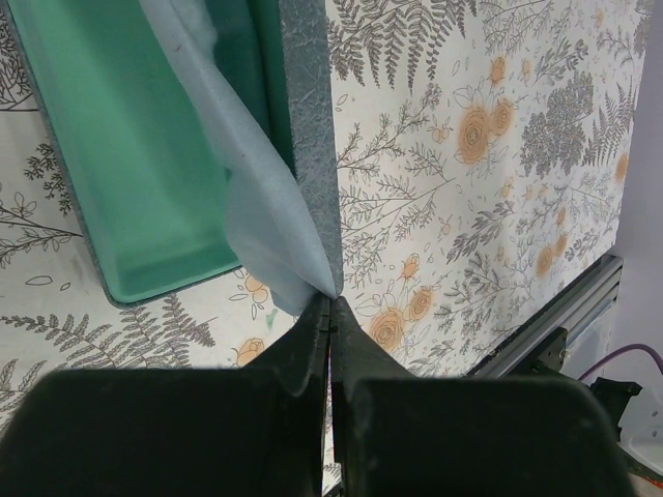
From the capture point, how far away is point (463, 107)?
12.07 inches

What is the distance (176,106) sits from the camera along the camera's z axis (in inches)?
6.62

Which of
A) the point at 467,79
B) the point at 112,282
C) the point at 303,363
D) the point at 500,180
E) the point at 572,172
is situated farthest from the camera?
the point at 572,172

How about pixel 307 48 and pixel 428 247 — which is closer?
pixel 307 48

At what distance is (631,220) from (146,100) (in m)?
0.70

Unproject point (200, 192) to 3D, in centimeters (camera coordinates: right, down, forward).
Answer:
(-6.1, -2.8, 18.4)

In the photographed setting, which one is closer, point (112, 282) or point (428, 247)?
point (112, 282)

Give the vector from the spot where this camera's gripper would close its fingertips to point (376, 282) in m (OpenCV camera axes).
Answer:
(0.033, 0.002, 0.143)

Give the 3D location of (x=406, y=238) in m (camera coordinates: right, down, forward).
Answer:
(0.055, -0.010, 0.301)

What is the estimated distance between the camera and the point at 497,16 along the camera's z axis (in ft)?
1.00

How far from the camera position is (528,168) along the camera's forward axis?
0.39 metres

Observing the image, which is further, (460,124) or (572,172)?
(572,172)

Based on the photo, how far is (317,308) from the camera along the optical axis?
127mm

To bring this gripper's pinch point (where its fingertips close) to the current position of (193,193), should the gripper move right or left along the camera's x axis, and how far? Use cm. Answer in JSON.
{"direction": "left", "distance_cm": 6.1}

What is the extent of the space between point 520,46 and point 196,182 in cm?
30.2

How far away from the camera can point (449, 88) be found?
291 millimetres

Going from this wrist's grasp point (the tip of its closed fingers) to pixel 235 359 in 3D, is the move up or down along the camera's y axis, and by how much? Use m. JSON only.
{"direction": "down", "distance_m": 0.042}

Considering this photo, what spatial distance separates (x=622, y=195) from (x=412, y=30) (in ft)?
1.64

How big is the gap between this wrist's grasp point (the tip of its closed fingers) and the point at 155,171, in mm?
94

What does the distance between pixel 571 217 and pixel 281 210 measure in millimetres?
472

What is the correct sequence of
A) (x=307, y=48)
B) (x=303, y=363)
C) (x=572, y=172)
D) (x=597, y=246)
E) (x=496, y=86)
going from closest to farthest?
(x=303, y=363), (x=307, y=48), (x=496, y=86), (x=572, y=172), (x=597, y=246)

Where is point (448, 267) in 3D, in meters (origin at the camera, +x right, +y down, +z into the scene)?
(0.098, 0.013, 0.344)

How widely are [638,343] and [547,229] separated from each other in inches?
16.25

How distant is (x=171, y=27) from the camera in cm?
11.9

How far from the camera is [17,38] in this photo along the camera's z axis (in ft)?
0.45

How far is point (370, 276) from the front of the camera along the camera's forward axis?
286mm
